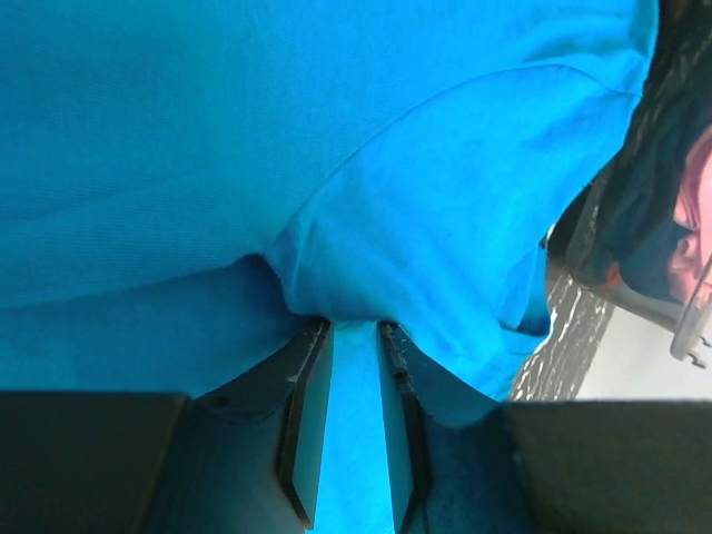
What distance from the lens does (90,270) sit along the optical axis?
0.088 m

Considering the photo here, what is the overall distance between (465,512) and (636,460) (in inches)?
0.95

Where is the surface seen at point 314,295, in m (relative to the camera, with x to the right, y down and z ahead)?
(-0.014, 0.008, 0.137)

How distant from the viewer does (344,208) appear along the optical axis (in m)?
0.131

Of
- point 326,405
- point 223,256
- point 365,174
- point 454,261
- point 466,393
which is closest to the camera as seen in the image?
point 466,393

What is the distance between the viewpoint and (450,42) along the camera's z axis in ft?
0.443

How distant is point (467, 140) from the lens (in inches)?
6.44

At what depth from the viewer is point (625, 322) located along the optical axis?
60.2cm

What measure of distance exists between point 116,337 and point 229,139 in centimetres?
5.4

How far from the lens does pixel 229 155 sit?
0.336 feet

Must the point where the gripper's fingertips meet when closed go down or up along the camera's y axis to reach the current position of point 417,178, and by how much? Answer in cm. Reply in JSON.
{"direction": "up", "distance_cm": 5.2}

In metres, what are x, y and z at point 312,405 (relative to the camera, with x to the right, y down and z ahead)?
(-0.012, 0.034, 0.109)

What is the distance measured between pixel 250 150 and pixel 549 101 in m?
0.140

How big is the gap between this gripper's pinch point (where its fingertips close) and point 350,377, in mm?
36

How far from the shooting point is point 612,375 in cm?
60.8

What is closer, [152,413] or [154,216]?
[152,413]

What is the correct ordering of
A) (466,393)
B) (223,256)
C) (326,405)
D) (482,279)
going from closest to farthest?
(466,393), (223,256), (326,405), (482,279)

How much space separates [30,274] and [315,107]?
2.92 inches

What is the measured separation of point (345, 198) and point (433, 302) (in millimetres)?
71

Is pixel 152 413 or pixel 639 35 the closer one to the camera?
pixel 152 413

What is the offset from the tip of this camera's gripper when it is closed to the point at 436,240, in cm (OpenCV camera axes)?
(3.3, -3.1, 2.3)

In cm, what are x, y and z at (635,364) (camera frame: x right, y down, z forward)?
(38.5, 12.9, 59.3)

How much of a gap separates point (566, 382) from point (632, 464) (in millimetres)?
539

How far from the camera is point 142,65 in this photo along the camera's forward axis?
0.286 ft

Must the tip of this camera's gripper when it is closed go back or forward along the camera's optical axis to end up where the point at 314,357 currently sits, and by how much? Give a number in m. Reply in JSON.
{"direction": "back", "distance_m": 0.040}

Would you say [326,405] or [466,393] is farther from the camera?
[326,405]

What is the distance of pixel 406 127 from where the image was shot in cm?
14.0
